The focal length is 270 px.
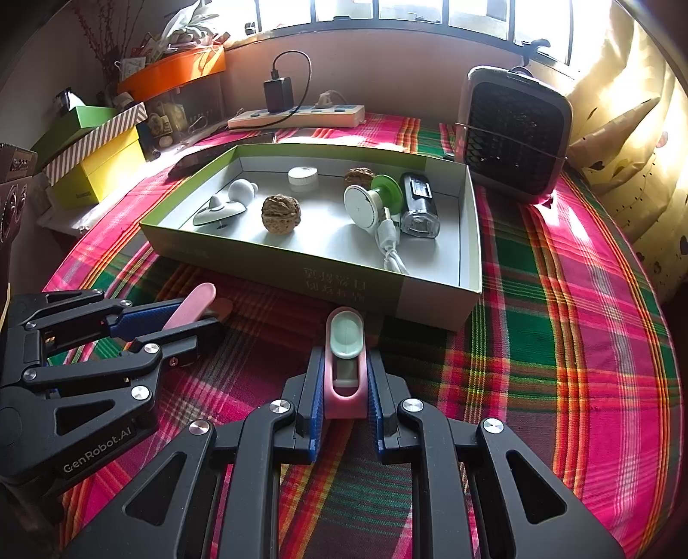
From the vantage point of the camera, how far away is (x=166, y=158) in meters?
0.381

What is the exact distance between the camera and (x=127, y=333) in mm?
104

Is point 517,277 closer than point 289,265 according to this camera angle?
No

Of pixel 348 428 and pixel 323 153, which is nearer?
pixel 348 428

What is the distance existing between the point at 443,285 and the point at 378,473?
0.089m

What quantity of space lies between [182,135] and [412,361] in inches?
25.07

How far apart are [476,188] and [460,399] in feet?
0.709

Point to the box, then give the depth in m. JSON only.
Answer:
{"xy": [301, 275], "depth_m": 0.139}

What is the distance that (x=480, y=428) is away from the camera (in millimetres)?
64

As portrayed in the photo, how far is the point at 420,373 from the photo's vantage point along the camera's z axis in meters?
0.123

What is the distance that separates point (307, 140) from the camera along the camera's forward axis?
0.330 meters

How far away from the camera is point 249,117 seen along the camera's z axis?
0.397 m

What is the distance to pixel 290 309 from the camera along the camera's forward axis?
151mm

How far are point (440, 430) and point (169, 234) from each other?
193mm

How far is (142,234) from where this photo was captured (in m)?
0.217

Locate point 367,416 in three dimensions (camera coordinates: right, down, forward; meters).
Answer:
(0.010, 0.052, 0.099)

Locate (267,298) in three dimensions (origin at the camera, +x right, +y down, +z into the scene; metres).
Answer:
(-0.046, 0.006, 0.157)

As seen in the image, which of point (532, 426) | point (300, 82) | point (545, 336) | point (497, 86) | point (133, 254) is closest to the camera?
point (532, 426)
